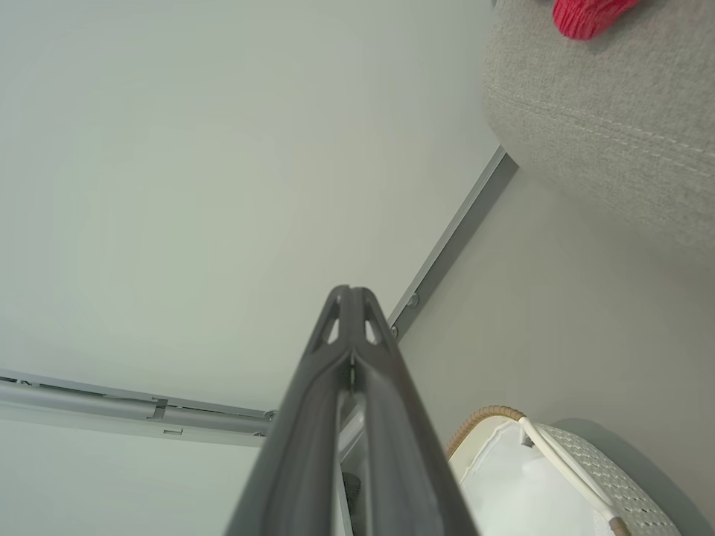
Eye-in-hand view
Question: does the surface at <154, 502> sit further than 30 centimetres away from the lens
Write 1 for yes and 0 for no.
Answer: 1

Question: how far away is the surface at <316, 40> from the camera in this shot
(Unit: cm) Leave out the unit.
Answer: 51.7

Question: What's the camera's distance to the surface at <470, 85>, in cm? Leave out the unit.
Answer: 60.0

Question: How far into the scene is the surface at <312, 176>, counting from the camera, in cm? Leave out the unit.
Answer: 62.0

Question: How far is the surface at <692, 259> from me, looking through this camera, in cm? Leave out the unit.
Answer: 19.6

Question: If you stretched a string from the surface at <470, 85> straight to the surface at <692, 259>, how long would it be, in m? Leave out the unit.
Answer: 0.501

